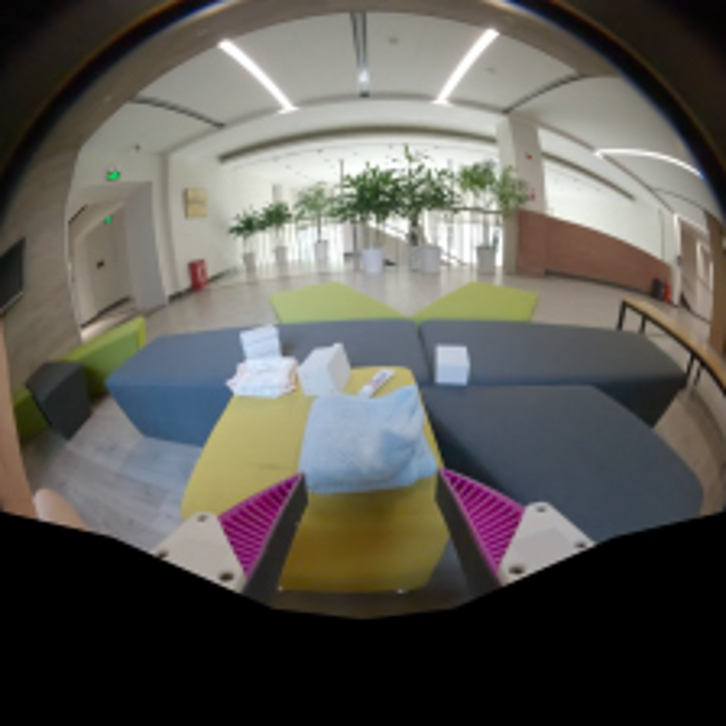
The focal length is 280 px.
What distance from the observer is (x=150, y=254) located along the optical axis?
3.803m

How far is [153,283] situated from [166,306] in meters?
0.630

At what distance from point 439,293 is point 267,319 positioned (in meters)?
1.885

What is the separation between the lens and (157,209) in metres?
3.556

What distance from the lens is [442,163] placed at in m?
5.137

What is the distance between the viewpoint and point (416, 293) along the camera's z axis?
3.125 meters

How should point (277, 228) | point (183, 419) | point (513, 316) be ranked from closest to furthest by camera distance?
point (183, 419) < point (513, 316) < point (277, 228)

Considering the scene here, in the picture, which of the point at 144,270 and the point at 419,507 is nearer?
the point at 419,507

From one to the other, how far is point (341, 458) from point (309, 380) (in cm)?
24.5

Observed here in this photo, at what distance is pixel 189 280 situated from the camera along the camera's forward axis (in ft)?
15.593

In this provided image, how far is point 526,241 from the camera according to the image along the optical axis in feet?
12.648

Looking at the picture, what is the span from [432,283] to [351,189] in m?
1.987

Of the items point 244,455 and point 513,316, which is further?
point 513,316

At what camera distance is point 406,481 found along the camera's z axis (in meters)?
0.361

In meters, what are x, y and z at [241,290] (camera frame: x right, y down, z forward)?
(-1.986, -1.178, 4.220)

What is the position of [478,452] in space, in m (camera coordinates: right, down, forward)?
(0.213, 0.167, 0.479)

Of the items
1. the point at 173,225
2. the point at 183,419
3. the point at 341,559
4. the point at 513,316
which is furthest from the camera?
the point at 173,225

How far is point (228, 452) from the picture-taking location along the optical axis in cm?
44.5

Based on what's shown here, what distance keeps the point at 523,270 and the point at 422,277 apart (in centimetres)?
192.7

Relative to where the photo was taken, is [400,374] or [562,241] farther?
[562,241]

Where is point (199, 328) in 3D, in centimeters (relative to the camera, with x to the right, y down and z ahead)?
(-177.5, -36.2, 268.8)

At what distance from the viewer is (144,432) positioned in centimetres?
102.4

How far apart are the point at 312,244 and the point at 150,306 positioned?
3812 millimetres
